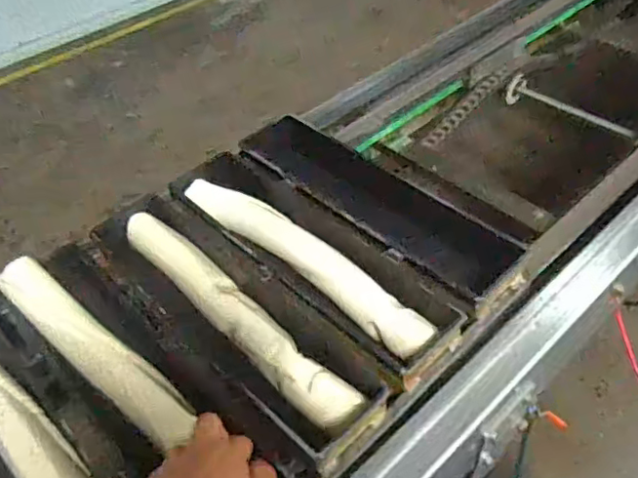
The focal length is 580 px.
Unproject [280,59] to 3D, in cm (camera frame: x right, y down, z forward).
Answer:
(-17.6, -81.9, 265.5)

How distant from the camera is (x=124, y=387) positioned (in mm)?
543

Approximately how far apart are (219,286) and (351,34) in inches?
93.19

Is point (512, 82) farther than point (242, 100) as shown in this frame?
No

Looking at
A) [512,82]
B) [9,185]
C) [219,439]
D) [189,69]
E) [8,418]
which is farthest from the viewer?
[189,69]

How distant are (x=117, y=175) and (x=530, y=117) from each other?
1.539 meters

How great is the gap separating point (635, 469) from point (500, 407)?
96.6 cm

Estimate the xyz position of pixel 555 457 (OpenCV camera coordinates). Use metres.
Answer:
(0.557, 0.513, 1.367)

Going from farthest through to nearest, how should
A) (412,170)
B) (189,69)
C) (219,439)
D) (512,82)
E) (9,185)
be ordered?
(189,69) → (9,185) → (512,82) → (412,170) → (219,439)

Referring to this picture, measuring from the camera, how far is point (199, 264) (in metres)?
0.650

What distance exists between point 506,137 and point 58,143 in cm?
163.7

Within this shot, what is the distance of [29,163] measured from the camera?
2.095m

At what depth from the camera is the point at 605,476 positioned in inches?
52.82

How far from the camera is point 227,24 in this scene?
2.565 m

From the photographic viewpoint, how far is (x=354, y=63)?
2729 millimetres

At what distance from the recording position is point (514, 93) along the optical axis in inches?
43.19

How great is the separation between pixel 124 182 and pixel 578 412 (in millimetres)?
1683

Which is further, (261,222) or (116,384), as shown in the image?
(261,222)

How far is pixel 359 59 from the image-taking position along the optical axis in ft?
8.986

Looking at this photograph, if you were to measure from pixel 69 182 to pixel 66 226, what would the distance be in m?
0.224

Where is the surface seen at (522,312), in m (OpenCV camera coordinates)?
(0.217, 0.079, 0.620)

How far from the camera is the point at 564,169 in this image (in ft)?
6.867

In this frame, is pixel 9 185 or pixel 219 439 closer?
pixel 219 439
